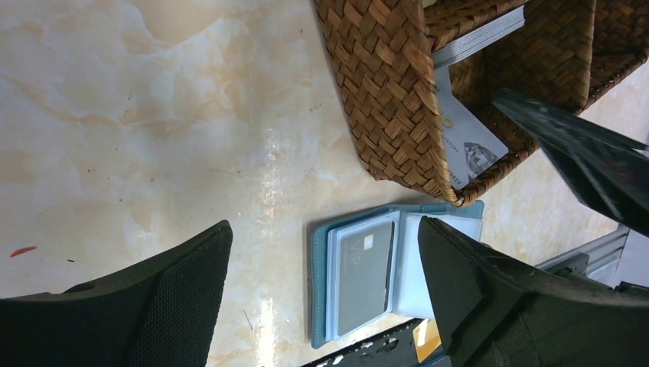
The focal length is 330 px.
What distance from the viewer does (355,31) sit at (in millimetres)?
168

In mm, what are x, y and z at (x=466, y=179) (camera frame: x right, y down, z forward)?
(84, -3, 203)

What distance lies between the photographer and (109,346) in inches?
2.44

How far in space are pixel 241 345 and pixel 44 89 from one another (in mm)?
184

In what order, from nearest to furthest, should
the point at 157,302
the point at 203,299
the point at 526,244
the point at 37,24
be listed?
1. the point at 157,302
2. the point at 203,299
3. the point at 37,24
4. the point at 526,244

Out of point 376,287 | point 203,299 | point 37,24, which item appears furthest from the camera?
point 376,287

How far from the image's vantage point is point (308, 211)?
22.7cm

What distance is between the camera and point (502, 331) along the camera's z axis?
80 millimetres

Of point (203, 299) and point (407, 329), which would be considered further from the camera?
point (407, 329)

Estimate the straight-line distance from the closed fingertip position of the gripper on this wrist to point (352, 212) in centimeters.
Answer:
10.0

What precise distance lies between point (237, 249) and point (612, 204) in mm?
197

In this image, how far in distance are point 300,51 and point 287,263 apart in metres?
0.137

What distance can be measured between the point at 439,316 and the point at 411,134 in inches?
3.63

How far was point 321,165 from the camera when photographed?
22.2 centimetres

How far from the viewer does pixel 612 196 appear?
144 mm

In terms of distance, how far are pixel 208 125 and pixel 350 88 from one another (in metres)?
0.084

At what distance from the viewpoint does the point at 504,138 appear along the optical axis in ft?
0.781

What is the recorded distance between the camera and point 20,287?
149 mm

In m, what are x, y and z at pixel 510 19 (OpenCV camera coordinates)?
(0.087, -0.079, 0.158)

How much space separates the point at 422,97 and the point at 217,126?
0.107m

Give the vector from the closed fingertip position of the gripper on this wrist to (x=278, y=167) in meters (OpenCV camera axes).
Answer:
(-0.032, -0.029, 0.056)

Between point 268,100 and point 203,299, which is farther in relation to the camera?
point 268,100

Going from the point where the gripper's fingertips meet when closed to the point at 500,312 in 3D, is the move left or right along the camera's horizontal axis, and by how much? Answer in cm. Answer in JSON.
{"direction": "right", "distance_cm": 4.2}

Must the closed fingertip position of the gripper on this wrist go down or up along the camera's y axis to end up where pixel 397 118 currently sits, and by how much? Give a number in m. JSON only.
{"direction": "up", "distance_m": 0.055}

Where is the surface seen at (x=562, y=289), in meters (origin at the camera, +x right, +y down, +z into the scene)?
(0.051, 0.023, 0.072)

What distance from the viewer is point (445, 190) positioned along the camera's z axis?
0.585 feet

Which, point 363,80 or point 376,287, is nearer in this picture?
point 363,80
